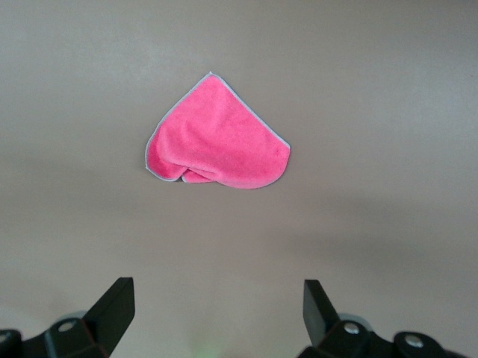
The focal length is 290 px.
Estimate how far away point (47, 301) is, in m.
0.639
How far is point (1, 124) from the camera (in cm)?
55.9
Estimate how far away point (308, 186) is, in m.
0.540
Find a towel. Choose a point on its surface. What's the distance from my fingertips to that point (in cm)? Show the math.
Where the fingertips would meet: at (221, 285), depth ≈ 16.4 cm
Towel: at (210, 139), depth ≈ 53.3 cm
Forward = object depth - fingertip depth = 53.3 - 16.4 = 36.9 cm
Right of the fingertips ≈ -4.6 cm
Down from the fingertips ≈ -13.4 cm
Distance = √(forward² + right² + down²) = √(36.9² + (-4.6)² + (-13.4)²) = 39.5 cm
